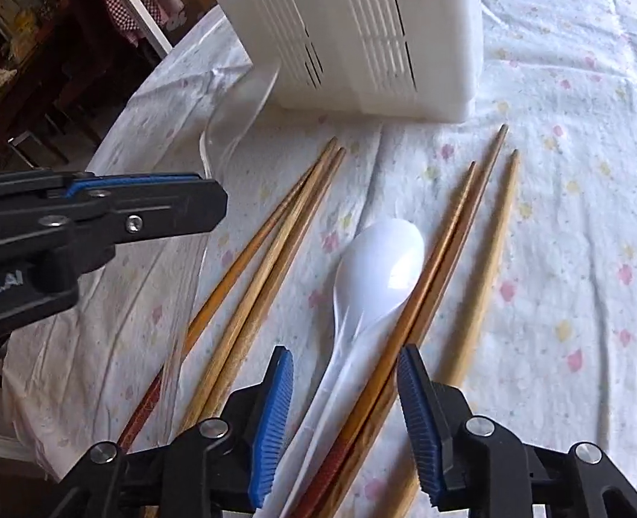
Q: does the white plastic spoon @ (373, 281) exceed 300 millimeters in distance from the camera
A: no
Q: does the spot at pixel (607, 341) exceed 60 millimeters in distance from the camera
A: yes
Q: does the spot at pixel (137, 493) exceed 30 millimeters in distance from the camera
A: yes
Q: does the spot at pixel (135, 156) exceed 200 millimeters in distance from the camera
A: yes
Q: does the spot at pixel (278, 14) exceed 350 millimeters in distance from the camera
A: no
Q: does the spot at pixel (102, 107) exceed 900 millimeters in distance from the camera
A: yes
